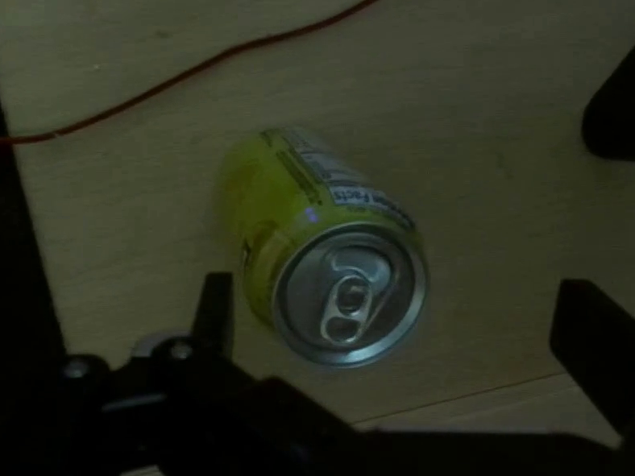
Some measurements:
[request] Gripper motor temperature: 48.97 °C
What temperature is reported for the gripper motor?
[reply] 48.97 °C
[request] Has the can located at (329, 254) got more than 40 cm of space between it and the camera? True or false?
[reply] false
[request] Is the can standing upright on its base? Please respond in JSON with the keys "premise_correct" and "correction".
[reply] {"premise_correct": false, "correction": "The can is lying on its side."}
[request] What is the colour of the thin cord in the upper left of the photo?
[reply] Red
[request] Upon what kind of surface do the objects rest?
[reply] A light, wood-like surface
